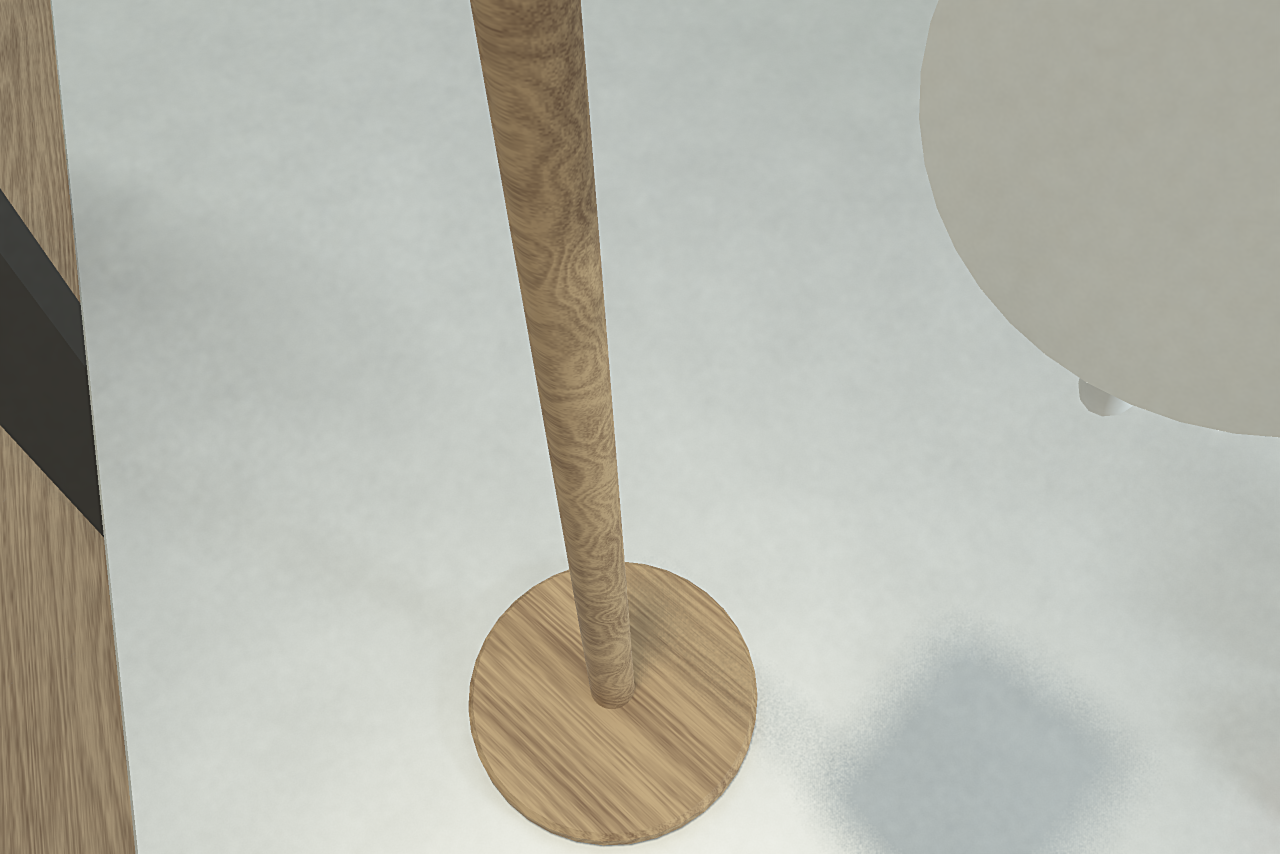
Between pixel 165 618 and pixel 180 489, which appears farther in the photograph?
pixel 180 489

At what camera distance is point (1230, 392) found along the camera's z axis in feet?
0.473

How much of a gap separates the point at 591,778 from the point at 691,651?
86 mm

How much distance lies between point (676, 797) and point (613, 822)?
0.110 ft

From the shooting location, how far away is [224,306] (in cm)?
72.5

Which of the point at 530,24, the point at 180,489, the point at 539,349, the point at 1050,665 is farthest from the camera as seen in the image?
the point at 180,489

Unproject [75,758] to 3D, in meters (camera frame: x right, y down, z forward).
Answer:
(-0.682, 0.401, 1.218)

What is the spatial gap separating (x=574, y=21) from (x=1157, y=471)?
0.541 m

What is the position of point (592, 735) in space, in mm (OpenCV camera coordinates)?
(-25, 160, 522)

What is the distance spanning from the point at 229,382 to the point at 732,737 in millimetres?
412

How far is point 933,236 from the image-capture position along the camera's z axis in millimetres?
749

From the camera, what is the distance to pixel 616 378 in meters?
0.678

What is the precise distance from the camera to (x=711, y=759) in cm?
51.3

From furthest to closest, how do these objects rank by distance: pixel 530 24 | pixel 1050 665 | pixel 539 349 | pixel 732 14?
pixel 732 14, pixel 1050 665, pixel 539 349, pixel 530 24

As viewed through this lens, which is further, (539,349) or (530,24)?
(539,349)

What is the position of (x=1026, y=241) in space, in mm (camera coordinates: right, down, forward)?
(59, -28, 154)

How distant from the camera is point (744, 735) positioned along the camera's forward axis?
1.707ft

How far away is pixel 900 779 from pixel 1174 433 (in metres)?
0.297

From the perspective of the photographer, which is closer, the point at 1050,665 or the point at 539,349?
the point at 539,349

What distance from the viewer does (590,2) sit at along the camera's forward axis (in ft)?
3.084

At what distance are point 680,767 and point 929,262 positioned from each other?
1.357ft

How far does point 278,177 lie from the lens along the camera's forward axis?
0.806 m

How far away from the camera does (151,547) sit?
61.0cm
